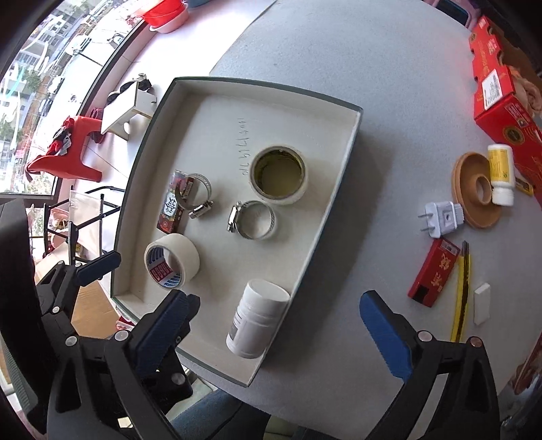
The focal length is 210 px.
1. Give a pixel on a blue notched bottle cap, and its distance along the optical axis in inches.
No blue notched bottle cap in this image.
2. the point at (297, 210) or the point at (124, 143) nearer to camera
point at (297, 210)
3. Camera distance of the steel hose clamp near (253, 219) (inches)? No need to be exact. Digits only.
7
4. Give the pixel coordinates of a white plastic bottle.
(258, 318)
